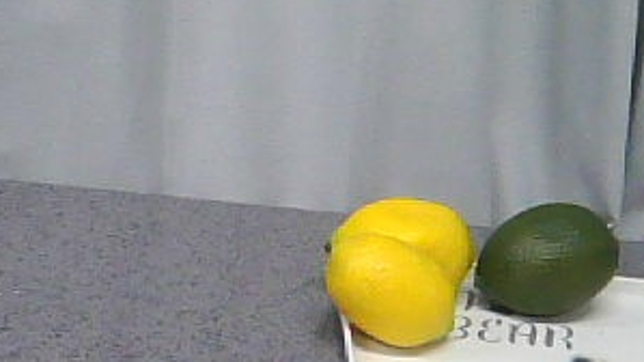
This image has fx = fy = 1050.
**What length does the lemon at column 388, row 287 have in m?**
around 0.08 m

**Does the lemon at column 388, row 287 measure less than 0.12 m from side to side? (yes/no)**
yes

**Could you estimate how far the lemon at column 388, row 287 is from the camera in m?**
around 0.57 m

